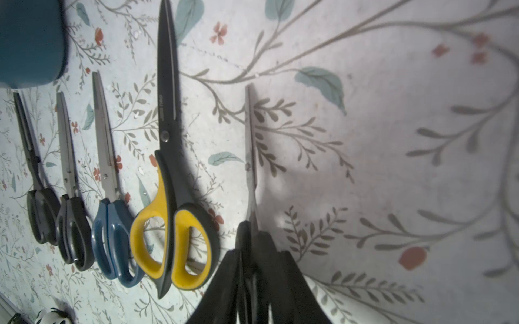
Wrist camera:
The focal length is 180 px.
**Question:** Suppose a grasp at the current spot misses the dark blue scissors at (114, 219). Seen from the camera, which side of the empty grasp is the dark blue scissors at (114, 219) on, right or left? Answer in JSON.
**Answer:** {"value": "left"}

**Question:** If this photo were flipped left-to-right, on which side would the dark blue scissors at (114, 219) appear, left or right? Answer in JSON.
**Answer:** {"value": "right"}

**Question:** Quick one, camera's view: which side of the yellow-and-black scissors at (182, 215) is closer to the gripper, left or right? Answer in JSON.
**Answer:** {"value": "right"}

